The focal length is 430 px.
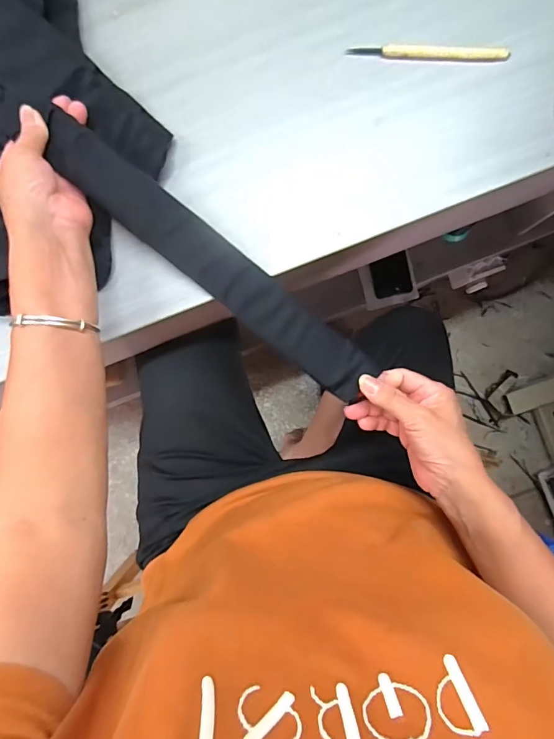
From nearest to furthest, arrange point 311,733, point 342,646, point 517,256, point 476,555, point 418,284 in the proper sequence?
1. point 311,733
2. point 342,646
3. point 476,555
4. point 418,284
5. point 517,256

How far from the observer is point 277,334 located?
0.405 meters

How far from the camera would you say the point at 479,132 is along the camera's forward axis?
403mm

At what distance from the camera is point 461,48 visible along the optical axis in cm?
39.5

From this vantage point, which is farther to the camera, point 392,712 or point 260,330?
point 260,330

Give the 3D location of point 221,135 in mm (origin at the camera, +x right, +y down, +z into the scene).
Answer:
(-52, -219, 403)

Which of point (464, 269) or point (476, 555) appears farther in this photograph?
point (464, 269)

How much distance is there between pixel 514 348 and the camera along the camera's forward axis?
1107 mm

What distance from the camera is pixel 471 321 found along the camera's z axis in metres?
1.102

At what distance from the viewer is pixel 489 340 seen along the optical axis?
3.643 ft

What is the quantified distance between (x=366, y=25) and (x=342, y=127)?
0.094 m

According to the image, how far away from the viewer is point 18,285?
0.323 m

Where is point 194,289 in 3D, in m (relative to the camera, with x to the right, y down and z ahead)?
(-0.077, -0.075, 0.402)

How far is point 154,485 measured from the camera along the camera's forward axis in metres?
0.505

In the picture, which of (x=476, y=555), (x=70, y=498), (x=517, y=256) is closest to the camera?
(x=70, y=498)

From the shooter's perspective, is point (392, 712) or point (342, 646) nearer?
point (392, 712)

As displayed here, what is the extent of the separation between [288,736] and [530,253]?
1168 millimetres

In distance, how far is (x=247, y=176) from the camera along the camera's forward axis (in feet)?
1.326

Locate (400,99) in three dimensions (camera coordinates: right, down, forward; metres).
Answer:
(0.117, -0.255, 0.405)

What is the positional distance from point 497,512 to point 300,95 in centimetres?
40.6

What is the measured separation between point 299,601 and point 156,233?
1.045ft

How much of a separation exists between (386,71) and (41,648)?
1.700ft

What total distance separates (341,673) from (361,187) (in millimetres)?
379
